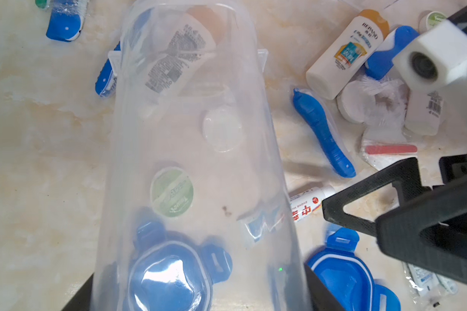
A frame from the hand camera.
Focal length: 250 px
### Measure the white bottle @ [340, 62] for me, longest side. (in mm) Digits only.
121

### how wide the white bottle @ [340, 62] is? (in mm) Digits only.
38

### Where along the depth axis is the white bottle @ [340, 62], counting from the camera? (in mm) Digits only.
276

